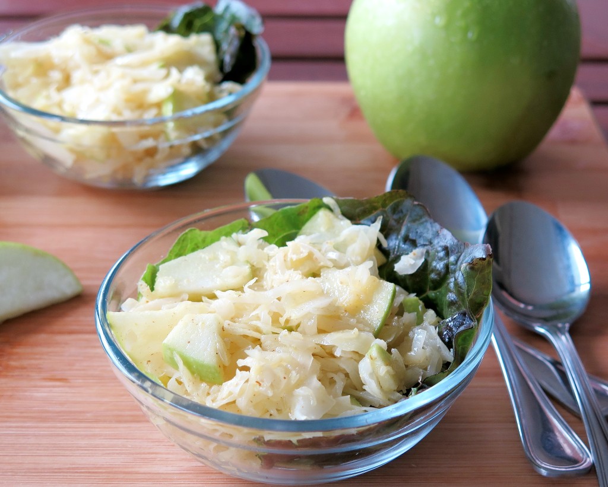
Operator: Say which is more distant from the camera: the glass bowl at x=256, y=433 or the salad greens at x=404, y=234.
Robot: the salad greens
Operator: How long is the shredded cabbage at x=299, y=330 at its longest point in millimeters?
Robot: around 103 millimeters
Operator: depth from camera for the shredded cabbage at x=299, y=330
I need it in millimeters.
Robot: around 313 millimeters
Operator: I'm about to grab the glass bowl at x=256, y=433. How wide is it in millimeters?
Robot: around 98 millimeters
